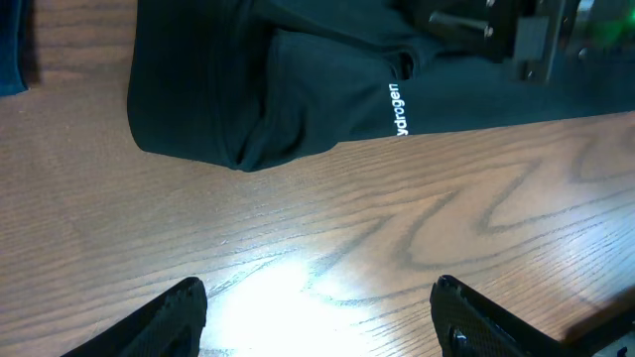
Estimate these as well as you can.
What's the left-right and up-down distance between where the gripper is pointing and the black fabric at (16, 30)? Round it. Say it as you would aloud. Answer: left: twenty centimetres, up: seven centimetres
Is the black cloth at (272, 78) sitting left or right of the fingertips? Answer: left
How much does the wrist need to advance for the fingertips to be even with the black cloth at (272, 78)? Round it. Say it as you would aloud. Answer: twenty centimetres
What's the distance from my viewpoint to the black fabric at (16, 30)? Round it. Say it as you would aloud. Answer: twenty-one centimetres
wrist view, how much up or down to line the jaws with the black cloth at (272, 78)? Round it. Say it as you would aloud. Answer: up: three centimetres
